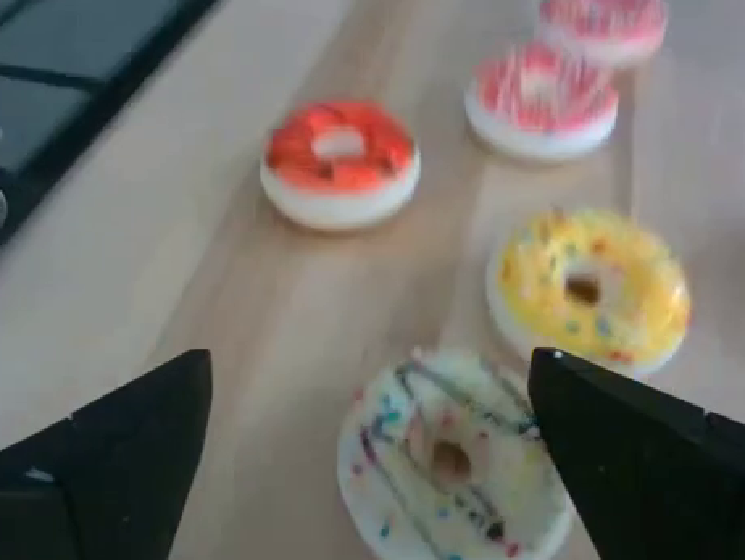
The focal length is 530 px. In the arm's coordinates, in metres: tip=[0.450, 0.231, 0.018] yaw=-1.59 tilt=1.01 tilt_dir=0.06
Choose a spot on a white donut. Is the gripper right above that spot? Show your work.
White donut: at (453, 460)
Going straight down, the gripper lands at: (386, 389)
Gap right in the picture ≈ 0.012 m
Gap up in the picture ≈ -0.015 m
Picture right, in the arm's axes = (cos(yaw), sin(yaw)) = (cos(-1.59), sin(-1.59)) = (-0.019, -1.000)
Picture up, in the arm's axes = (-sin(yaw), cos(yaw)) = (1.000, -0.019)
Move = gap right · picture right + gap up · picture up = 0.012 · (-0.019, -1.000) + (-0.015) · (1.000, -0.019) = (-0.015, -0.012) m
Target = tip + move = (0.450, 0.231) + (-0.015, -0.012) = (0.435, 0.219) m
Distance to move = √((-0.015)² + (-0.012)²) = 0.019 m
Lined up (within 0.02 m)? 0.019 < 0.02, so yes
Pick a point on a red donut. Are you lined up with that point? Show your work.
Red donut: at (339, 162)
Going straight down, the gripper lands at: (386, 389)
Gap right in the picture ≈ -0.009 m
Gap up in the picture ≈ 0.072 m
Picture right, in the arm's axes = (cos(yaw), sin(yaw)) = (cos(-1.59), sin(-1.59)) = (-0.019, -1.000)
Picture up, in the arm's axes = (-sin(yaw), cos(yaw)) = (1.000, -0.019)
Move = gap right · picture right + gap up · picture up = -0.009 · (-0.019, -1.000) + 0.072 · (1.000, -0.019) = (0.072, 0.008) m
Target = tip + move = (0.450, 0.231) + (0.072, 0.008) = (0.522, 0.239) m
Distance to move = √(0.072² + 0.008²) = 0.072 m
Lined up (within 0.02 m)? 0.072 ≥ 0.02, so no
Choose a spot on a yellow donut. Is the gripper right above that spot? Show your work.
Yellow donut: at (589, 288)
Going straight down, the gripper lands at: (386, 389)
Gap right in the picture ≈ 0.052 m
Gap up in the picture ≈ 0.030 m
Picture right, in the arm's axes = (cos(yaw), sin(yaw)) = (cos(-1.59), sin(-1.59)) = (-0.019, -1.000)
Picture up, in the arm's axes = (-sin(yaw), cos(yaw)) = (1.000, -0.019)
Move = gap right · picture right + gap up · picture up = 0.052 · (-0.019, -1.000) + 0.030 · (1.000, -0.019) = (0.029, -0.053) m
Target = tip + move = (0.450, 0.231) + (0.029, -0.053) = (0.479, 0.178) m
Distance to move = √(0.029² + (-0.053)²) = 0.060 m
Lined up (within 0.02 m)? 0.060 ≥ 0.02, so no
